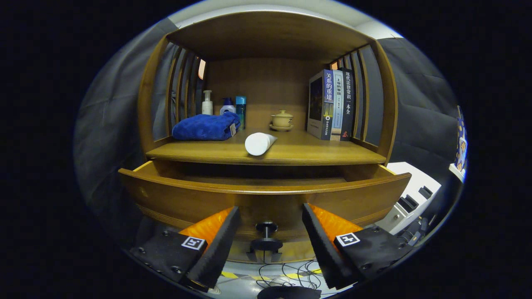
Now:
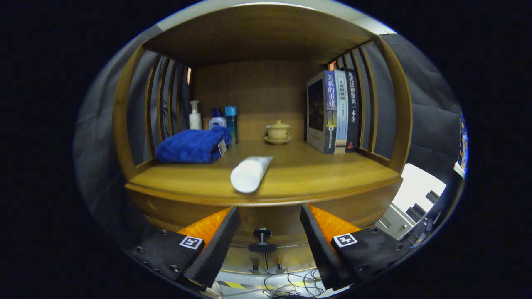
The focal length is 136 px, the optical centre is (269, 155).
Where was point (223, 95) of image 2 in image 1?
[234, 87]
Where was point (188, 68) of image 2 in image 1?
[203, 61]
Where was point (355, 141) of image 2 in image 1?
[350, 131]
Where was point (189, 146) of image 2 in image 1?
[205, 125]
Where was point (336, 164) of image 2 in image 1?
[331, 147]
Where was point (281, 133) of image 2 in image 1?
[284, 121]
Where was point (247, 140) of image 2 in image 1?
[253, 127]
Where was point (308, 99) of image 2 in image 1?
[310, 94]
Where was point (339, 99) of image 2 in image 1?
[335, 94]
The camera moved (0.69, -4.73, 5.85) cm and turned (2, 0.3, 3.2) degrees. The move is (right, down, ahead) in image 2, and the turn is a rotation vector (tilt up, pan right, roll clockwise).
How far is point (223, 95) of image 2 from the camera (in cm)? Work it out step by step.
Same point in image 1: (234, 87)
Lens distortion: too large to triangulate
Depth ≈ 49.3 cm
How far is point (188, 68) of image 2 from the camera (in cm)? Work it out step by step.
Same point in image 1: (203, 61)
Lens distortion: too large to triangulate
Depth ≈ 38.7 cm
